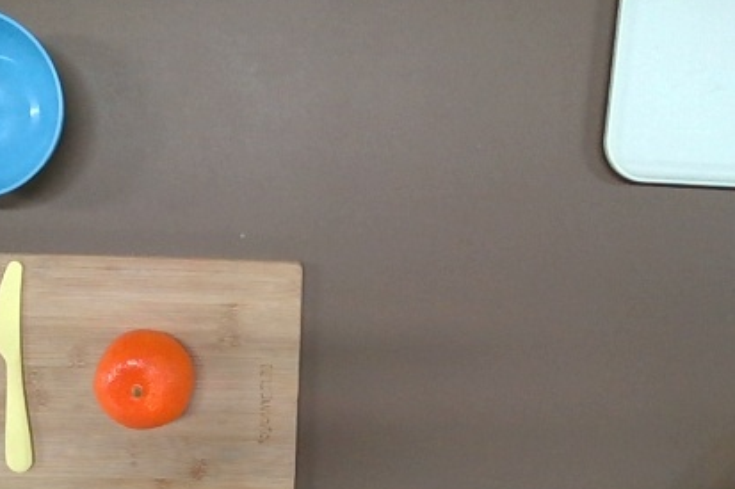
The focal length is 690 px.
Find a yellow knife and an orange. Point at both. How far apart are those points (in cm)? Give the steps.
Yellow knife: at (8, 310), depth ≈ 54.8 cm
Orange: at (146, 372), depth ≈ 50.4 cm
Difference in the image plane ≈ 12.7 cm
Depth difference = 54.8 - 50.4 = 4.4 cm
Straight-line distance = sqrt(difference in the image plane^2 + depth difference^2) = sqrt(12.7^2 + 4.4^2) = 13.4 cm
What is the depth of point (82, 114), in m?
0.54
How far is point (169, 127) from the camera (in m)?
0.55
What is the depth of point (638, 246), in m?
0.57
